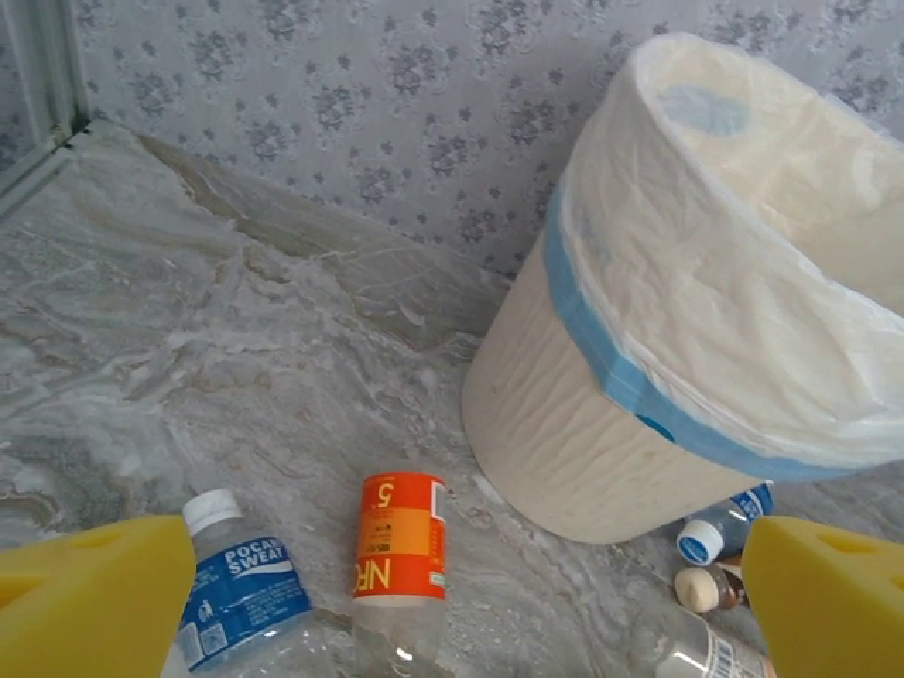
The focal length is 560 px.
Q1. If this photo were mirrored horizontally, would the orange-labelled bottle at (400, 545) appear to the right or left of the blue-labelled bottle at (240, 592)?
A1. left

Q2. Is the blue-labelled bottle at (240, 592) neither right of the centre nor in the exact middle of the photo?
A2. yes

